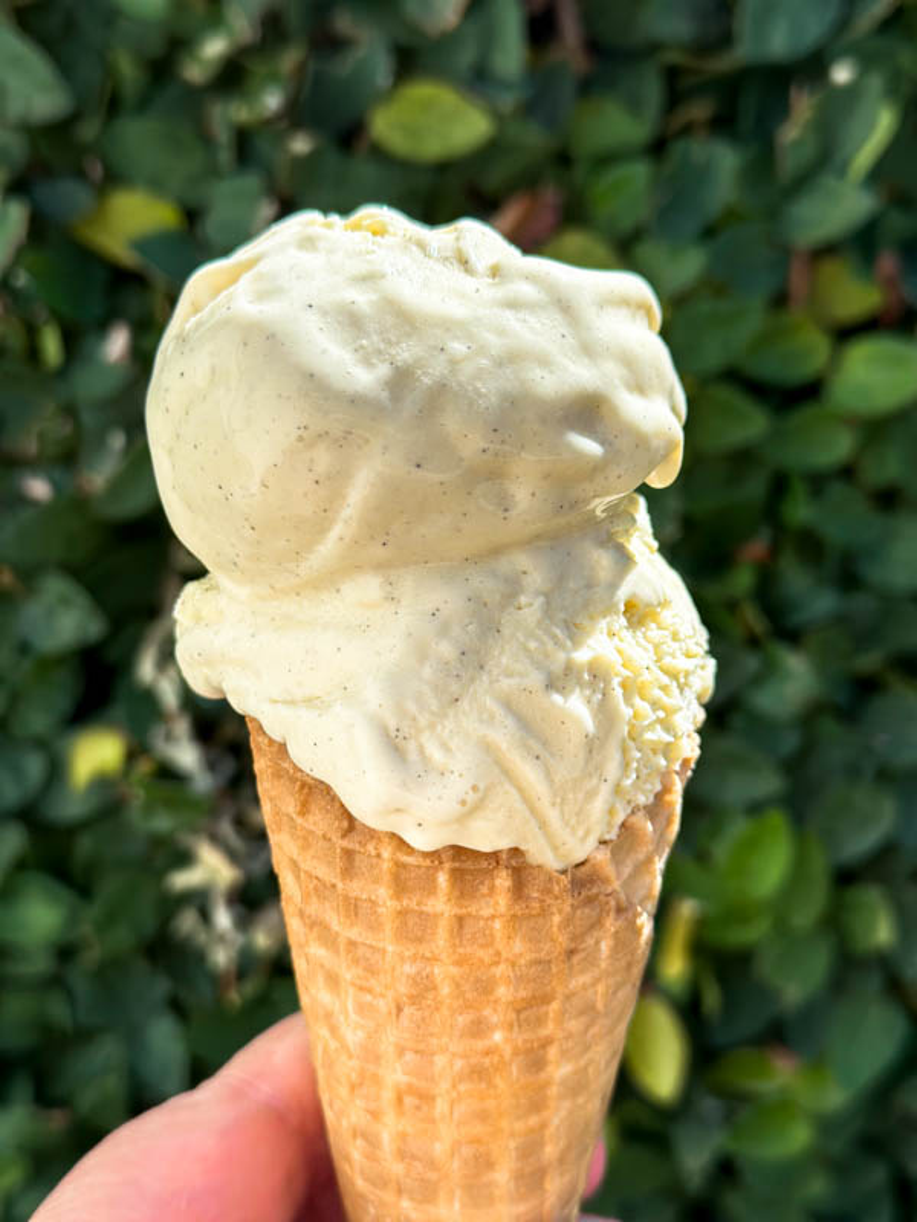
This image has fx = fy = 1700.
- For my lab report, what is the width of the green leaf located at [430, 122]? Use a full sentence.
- The estimated width of the green leaf located at [430, 122] is 3 centimetres.
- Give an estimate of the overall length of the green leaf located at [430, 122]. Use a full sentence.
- The longest side of the green leaf located at [430, 122] is approximately 4 centimetres.
